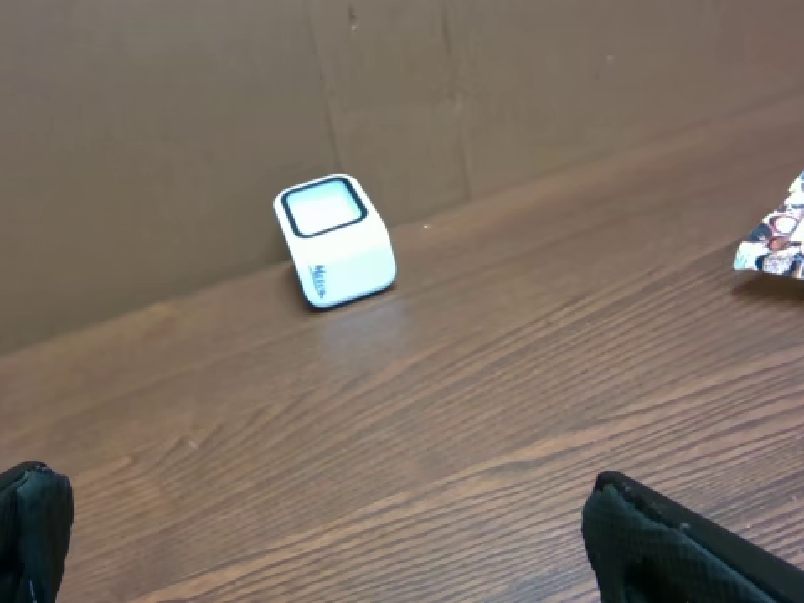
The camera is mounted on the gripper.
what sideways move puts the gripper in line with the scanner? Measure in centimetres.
Right by 0.9 centimetres
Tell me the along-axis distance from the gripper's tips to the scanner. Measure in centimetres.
38.9 centimetres
